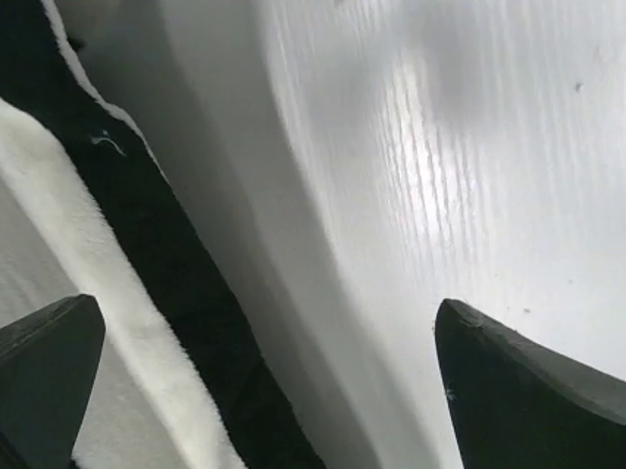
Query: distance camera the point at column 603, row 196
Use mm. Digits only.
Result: 240
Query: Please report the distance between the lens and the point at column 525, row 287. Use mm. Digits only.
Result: 266
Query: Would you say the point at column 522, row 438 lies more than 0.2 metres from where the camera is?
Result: no
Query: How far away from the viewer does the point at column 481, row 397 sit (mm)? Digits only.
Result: 117
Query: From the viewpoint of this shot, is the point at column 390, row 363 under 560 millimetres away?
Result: yes
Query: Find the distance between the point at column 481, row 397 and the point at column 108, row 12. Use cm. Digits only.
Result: 24
